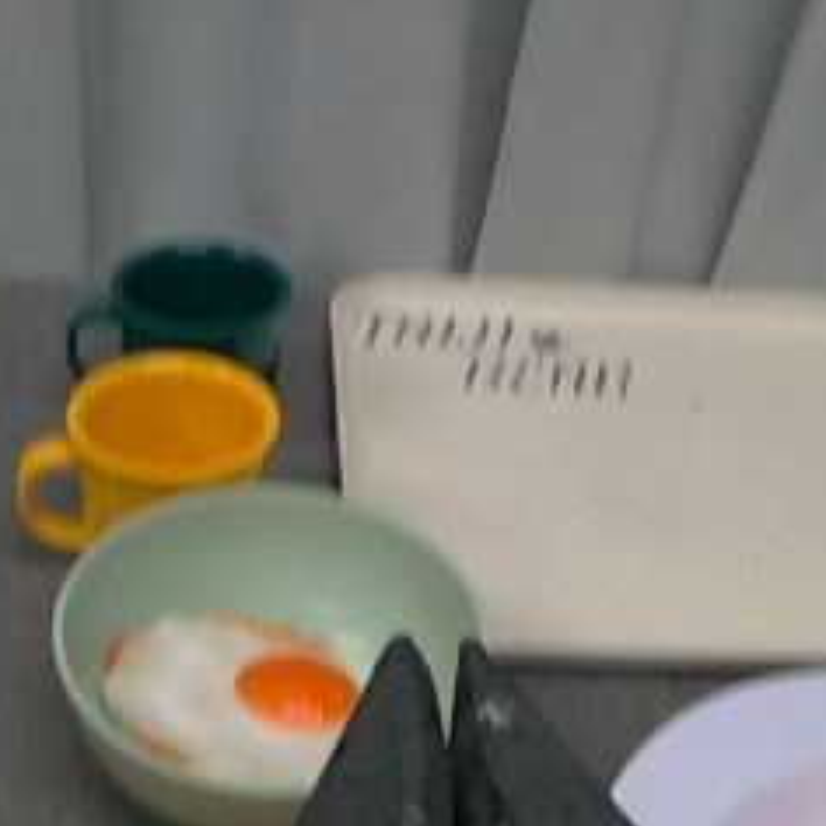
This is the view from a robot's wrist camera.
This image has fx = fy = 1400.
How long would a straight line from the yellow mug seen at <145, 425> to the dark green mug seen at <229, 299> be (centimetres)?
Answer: Around 10.5 cm.
